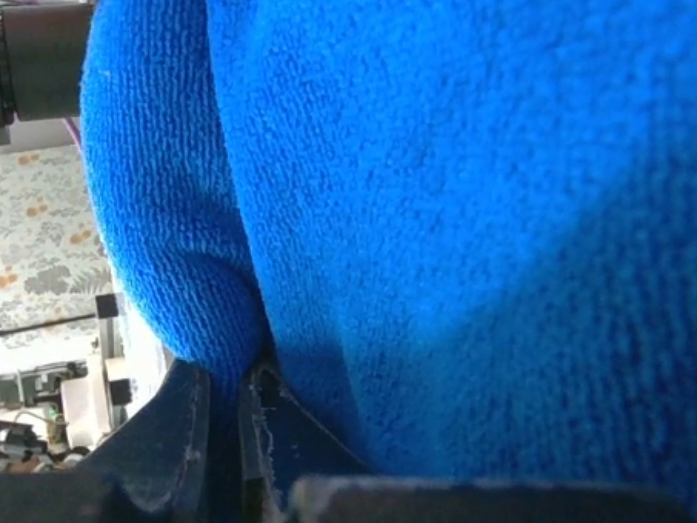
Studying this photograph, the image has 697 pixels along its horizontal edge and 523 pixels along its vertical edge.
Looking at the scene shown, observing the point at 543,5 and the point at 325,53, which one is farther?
the point at 325,53

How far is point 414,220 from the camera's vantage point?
0.270 feet

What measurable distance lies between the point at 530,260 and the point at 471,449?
0.087 feet

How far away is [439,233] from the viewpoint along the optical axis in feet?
0.26

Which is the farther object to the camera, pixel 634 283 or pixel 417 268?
pixel 417 268

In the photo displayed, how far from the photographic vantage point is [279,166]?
4.02 inches

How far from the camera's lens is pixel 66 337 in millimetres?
1989

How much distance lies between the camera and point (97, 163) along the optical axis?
0.11 metres

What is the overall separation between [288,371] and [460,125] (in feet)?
0.20

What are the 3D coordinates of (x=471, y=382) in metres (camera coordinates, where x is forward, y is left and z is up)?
(0.080, -0.014, -0.014)

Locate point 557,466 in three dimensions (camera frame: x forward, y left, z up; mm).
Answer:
(71, -20, -21)

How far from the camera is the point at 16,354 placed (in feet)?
6.78

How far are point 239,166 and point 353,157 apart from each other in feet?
0.09

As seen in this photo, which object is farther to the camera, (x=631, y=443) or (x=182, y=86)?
(x=182, y=86)

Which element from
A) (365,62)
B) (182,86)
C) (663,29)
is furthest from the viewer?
(182,86)

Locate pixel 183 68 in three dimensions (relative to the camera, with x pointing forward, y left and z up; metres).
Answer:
(0.106, 0.027, 0.032)

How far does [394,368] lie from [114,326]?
75.9 centimetres

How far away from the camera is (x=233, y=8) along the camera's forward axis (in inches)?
3.89

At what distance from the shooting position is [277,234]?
0.356 feet

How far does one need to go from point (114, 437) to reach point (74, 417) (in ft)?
3.14

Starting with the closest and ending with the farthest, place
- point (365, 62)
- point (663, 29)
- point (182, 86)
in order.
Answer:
point (663, 29)
point (365, 62)
point (182, 86)

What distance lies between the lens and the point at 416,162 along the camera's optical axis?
0.260 feet

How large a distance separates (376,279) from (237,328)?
39 mm
